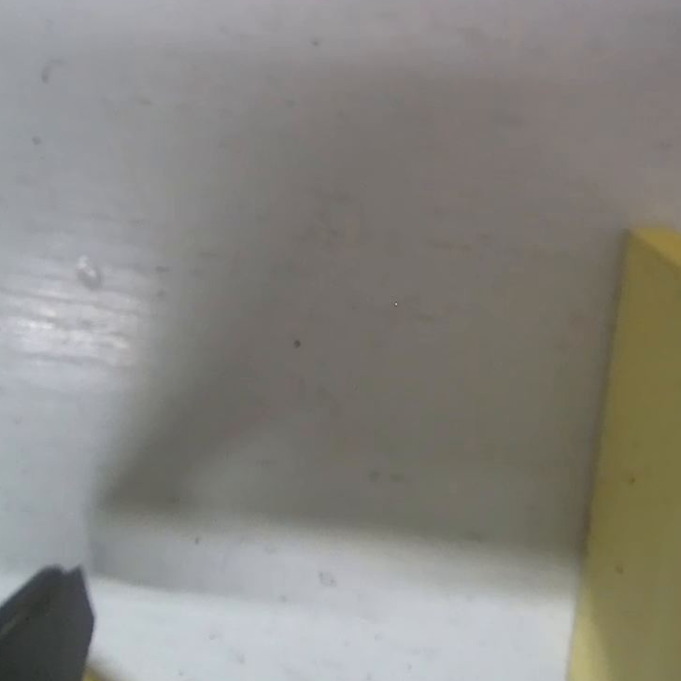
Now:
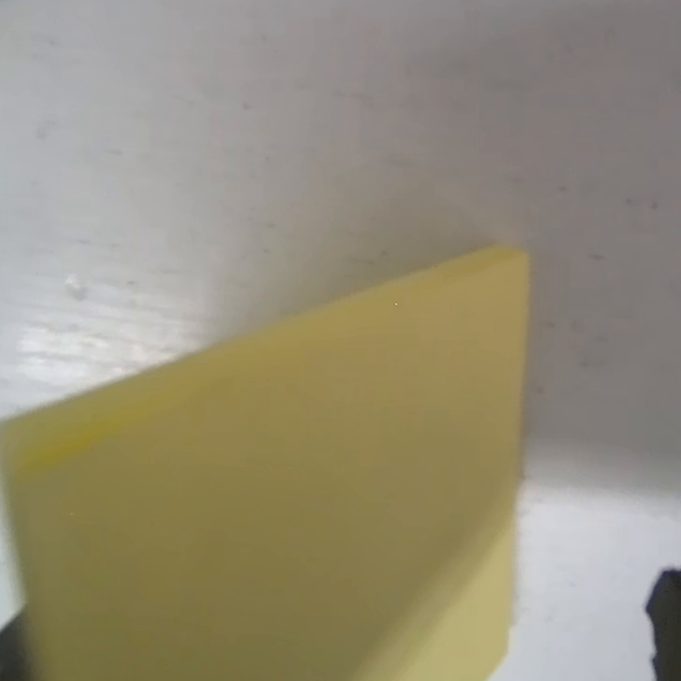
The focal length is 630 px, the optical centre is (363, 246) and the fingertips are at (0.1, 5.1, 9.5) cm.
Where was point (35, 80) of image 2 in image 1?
out of view
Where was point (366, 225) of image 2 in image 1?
[464, 200]
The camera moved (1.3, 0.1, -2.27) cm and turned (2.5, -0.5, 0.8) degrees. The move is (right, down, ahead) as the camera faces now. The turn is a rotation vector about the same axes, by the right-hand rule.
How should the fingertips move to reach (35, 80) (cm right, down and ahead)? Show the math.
Match in image 1: out of view, so can't triangulate
Depth ≈ 9.8 cm
Right of the camera ≈ -5.1 cm
Down from the camera ≈ -2.4 cm
Offset = (right, down, depth) - fingertips = (-5.1, -2.4, 9.8) - (0.1, 5.1, 9.5) = (-5.2, -7.5, 0.3) cm
If I closed now, would that point be between the fingertips? no
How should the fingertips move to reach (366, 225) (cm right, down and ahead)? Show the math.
Match in image 1: (464, 200)
Lens distortion: small
Without the rotation = (464, 200) rotated by (-2.5, 0.5, -0.8) degrees = (469, 226)
Shift in x = 469 - 366 = 103 px
Pixels from centre = 469 - 363 = 106 px
Depth = (focal length * move right - pixels from centre * move ahead) / shift = (630 * 1.3 - 106 * (-2.27)) / 103 = (819 - (-240.62)) / 103 = 1059.62 / 103 = 10.3 cm
Right of the camera = (x - centre x) * depth / focal length = (366 - 363) * 10.3 / 630 = 0.0 cm
Down from the camera = (y - centre y) * depth / focal length = (225 - 246) * 10.3 / 630 = -0.3 cm
Offset = (right, down, depth) - fingertips = (0.0, -0.3, 10.3) - (0.1, 5.1, 9.5) = (-0.1, -5.4, 0.8) cm
If I closed now, would that point be between the fingertips? no
